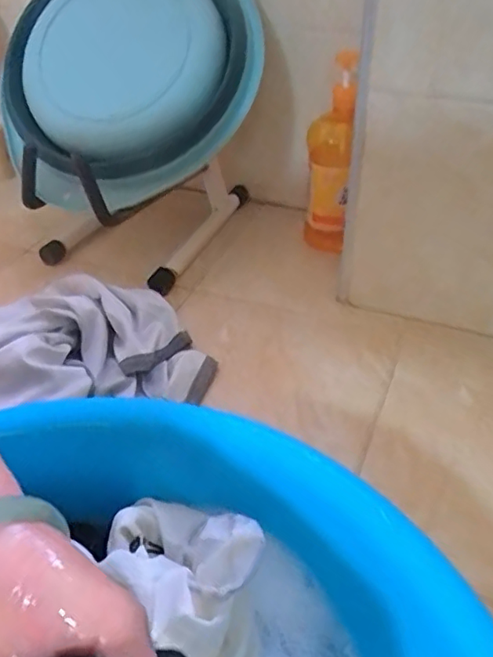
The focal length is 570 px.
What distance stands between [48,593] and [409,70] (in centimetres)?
59.3

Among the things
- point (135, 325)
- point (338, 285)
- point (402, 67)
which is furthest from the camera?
point (338, 285)

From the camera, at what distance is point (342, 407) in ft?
2.101

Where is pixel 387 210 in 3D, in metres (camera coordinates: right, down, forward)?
(0.169, -0.142, 0.681)

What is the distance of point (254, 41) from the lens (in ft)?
2.303

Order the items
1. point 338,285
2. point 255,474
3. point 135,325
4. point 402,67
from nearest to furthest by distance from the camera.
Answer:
point 255,474
point 402,67
point 135,325
point 338,285

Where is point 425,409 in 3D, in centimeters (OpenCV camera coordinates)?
(19.8, 8.9, 63.4)

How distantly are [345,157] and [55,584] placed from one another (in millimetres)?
733

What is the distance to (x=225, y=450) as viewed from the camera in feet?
1.314

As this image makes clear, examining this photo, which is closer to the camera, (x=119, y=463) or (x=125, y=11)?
(x=119, y=463)

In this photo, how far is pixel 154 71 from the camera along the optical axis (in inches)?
29.74

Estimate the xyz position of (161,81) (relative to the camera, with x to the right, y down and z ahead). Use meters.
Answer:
(-0.115, -0.332, 0.758)

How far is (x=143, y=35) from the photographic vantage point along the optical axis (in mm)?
750

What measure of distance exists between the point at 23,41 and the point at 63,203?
235 mm

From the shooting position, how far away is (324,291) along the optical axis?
2.617 ft

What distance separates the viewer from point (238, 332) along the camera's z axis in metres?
0.744

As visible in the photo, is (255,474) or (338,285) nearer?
(255,474)

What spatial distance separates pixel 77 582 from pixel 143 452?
8.22 inches

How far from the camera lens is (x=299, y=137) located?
89.6 cm

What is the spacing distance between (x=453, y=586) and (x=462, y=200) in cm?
44.5

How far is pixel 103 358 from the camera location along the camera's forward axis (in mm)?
657

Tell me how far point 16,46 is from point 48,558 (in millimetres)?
771

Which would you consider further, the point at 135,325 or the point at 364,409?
the point at 135,325
